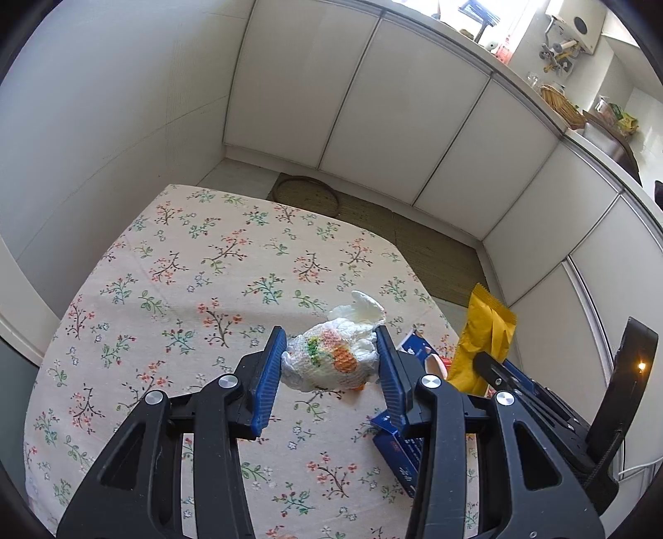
**The floral tablecloth near (199, 281) — depth?**
Somewhere near 0.290 m.

**Is point (301, 459) or is point (489, 218) the farther one from the camera?**
The more distant is point (489, 218).

**Where along the depth axis is point (332, 192), counting from the camera?**
Point (332, 192) sits about 0.973 m away.

**Roughly how far is point (541, 222) from point (332, 192) in the actual scene?**
Roughly 0.828 m.

**what depth is point (541, 222) at**
The depth is 0.697 m.

